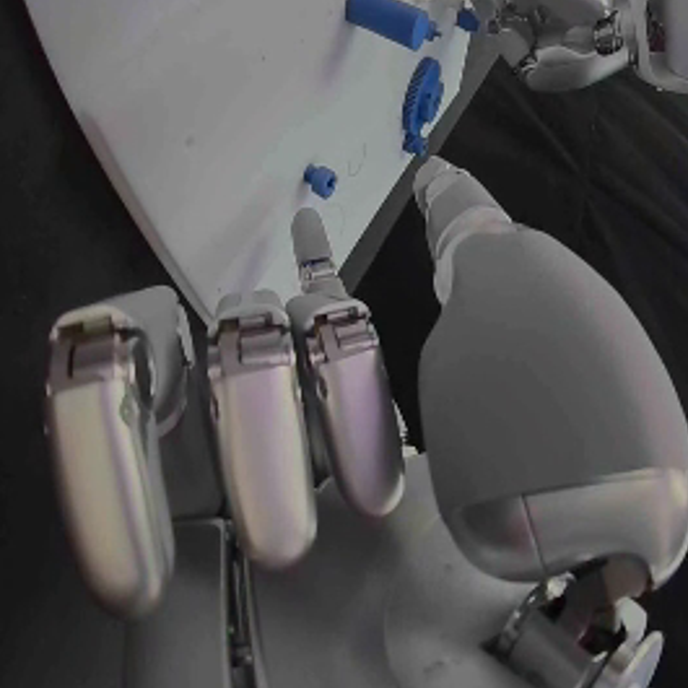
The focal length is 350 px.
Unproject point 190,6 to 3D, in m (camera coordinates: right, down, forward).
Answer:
(-0.048, -0.073, 0.077)

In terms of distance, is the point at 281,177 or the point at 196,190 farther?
the point at 281,177

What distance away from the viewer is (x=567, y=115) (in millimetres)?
880

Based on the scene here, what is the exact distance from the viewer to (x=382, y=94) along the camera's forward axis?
21.6 centimetres

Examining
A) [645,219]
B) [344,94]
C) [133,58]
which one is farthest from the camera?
[645,219]

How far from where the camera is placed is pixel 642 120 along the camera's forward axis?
926 millimetres

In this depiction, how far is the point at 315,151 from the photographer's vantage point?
173mm

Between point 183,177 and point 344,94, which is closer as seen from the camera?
point 183,177

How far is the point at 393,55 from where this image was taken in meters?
0.199

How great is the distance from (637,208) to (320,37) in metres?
1.109

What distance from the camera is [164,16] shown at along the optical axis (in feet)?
0.240

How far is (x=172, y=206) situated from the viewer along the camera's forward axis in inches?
4.36

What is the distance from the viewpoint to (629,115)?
3.038 feet

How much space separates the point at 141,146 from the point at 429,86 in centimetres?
25.5

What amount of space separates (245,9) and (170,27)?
0.029m

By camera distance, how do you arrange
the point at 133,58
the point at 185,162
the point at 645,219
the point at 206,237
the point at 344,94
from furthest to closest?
the point at 645,219, the point at 344,94, the point at 206,237, the point at 185,162, the point at 133,58

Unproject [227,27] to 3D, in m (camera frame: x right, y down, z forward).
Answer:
(-0.042, -0.077, 0.091)

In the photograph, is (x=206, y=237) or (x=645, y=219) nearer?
(x=206, y=237)

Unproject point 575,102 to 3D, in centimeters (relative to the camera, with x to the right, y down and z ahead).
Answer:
(79.1, -65.6, 90.7)

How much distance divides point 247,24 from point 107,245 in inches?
3.19

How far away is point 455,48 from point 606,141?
0.973 meters

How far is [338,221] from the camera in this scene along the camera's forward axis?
0.848 feet

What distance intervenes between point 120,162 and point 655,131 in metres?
1.658
